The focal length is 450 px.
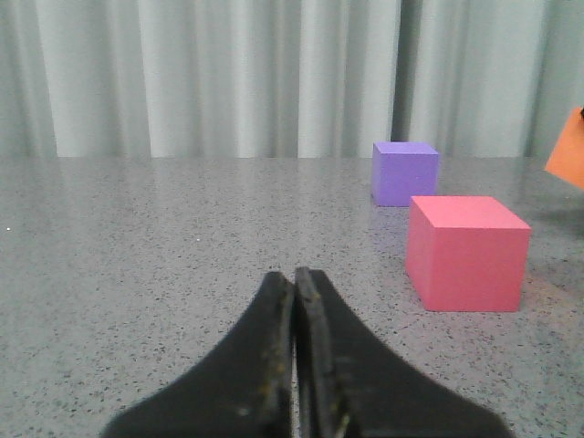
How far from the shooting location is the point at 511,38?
670mm

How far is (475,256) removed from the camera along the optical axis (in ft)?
0.93

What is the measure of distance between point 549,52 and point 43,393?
0.78 m

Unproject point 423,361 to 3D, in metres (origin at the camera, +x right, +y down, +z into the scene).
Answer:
(0.073, 0.091, 0.250)

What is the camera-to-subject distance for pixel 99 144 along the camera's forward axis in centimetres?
71.2

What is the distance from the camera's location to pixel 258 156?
2.352 feet

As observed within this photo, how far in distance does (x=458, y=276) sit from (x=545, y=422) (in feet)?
0.32

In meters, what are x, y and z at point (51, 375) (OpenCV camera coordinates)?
(-0.128, 0.094, 0.240)

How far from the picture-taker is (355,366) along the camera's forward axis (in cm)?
6.9

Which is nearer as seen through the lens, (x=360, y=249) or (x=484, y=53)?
(x=360, y=249)

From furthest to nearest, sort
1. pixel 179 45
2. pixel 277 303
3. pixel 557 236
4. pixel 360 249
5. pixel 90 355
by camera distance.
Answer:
1. pixel 179 45
2. pixel 557 236
3. pixel 360 249
4. pixel 90 355
5. pixel 277 303

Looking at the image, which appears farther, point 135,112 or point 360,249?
point 135,112

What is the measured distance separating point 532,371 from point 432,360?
0.170 feet

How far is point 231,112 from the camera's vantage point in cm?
70.4

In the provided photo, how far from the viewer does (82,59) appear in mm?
665

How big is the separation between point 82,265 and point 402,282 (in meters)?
0.25

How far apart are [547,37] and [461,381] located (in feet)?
2.10

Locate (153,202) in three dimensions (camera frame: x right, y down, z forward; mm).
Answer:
(-156, 4, 503)

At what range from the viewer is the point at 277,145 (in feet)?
2.42

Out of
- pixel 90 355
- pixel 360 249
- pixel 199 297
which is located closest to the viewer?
pixel 90 355

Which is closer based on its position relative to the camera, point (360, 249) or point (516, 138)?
point (360, 249)

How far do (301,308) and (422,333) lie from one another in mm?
199

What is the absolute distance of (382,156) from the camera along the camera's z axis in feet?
1.55
